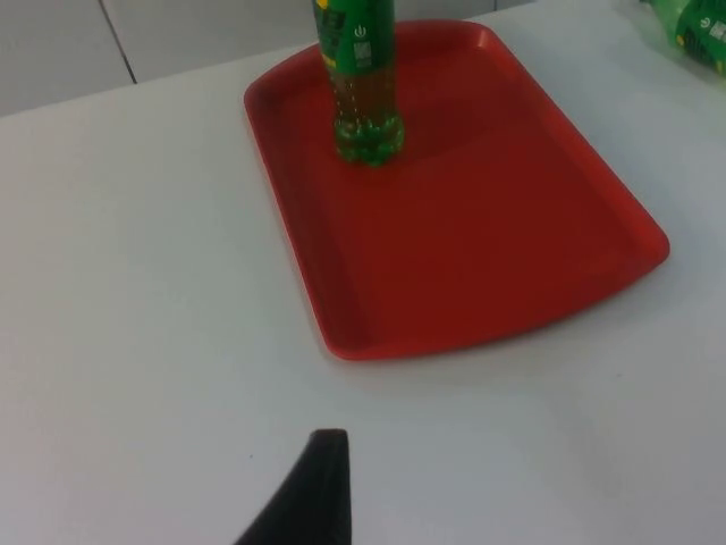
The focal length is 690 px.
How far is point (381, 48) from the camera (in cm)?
50.9
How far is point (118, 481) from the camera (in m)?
0.435
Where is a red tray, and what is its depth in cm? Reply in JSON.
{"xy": [497, 227], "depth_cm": 53.8}
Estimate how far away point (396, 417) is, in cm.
44.6
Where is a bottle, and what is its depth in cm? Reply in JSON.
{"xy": [354, 27], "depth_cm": 48.9}
